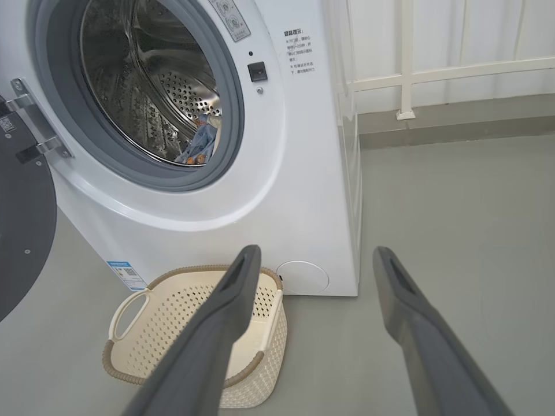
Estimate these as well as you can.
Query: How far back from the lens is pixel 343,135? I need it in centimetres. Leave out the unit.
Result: 38.2
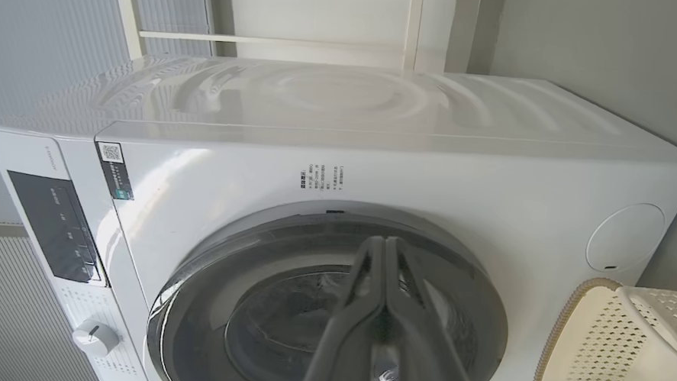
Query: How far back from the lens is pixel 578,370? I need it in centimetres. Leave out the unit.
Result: 48.8
